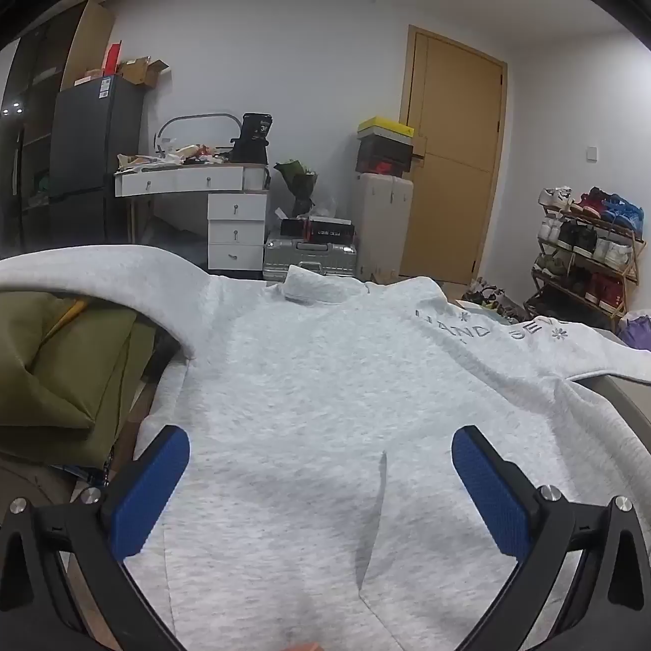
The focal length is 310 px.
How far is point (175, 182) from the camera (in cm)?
135.0
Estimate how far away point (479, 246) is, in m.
2.105
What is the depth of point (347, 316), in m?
0.427
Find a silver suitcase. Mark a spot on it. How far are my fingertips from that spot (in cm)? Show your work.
Where the fingertips would meet: at (320, 420), depth ~ 13.1 cm
Silver suitcase: at (282, 252), depth ~ 141.8 cm
Forward = object depth - fingertip depth = 141.8 - 13.1 = 128.7 cm
Right of the fingertips ~ -18.2 cm
Down from the fingertips ~ -45.2 cm
Total distance = sqrt(forward**2 + right**2 + down**2) = sqrt(128.7**2 + (-18.2)**2 + (-45.2)**2) = 137.6 cm
